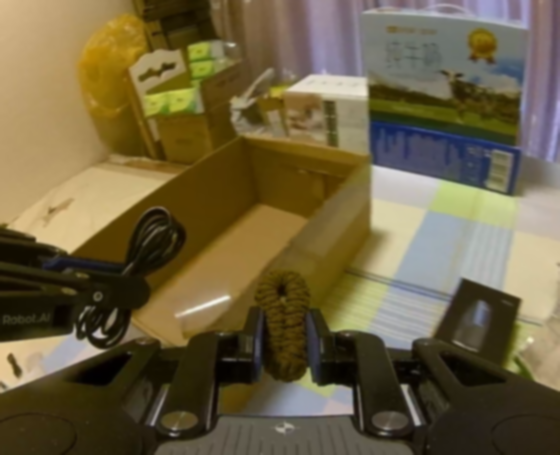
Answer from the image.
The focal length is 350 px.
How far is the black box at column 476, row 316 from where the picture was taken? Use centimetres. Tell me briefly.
That's 31.8 centimetres.
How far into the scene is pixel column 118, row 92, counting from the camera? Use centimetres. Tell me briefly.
Depth: 140.9 centimetres.
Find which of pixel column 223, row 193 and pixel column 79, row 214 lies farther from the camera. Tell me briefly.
Pixel column 79, row 214 lies farther out.
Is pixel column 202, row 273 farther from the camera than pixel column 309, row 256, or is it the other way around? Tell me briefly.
Probably pixel column 202, row 273.
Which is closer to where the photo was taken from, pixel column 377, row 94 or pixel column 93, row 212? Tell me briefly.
That would be pixel column 377, row 94.
